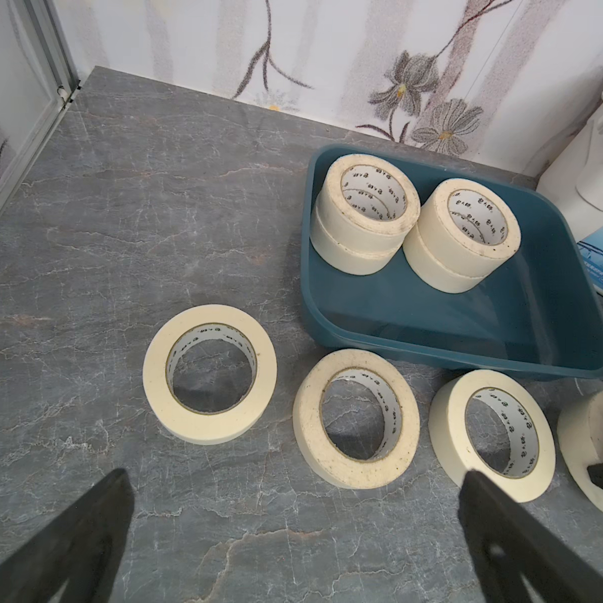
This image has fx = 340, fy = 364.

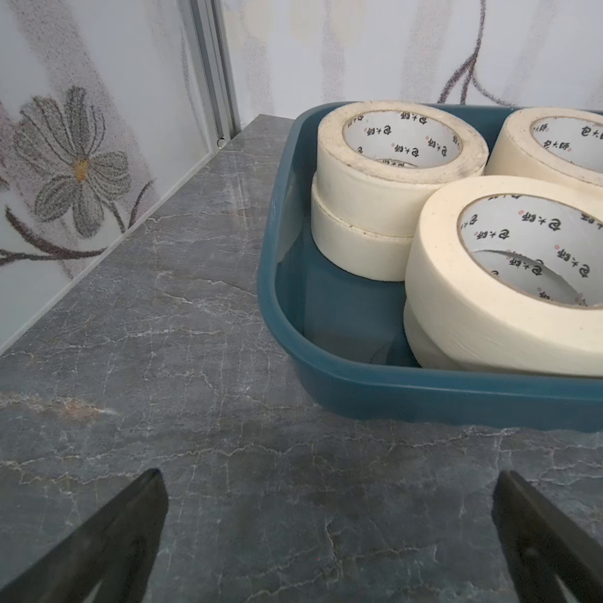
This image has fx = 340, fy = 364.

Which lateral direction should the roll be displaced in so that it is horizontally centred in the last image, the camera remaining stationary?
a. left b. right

a

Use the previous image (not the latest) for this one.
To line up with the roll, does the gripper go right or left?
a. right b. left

b

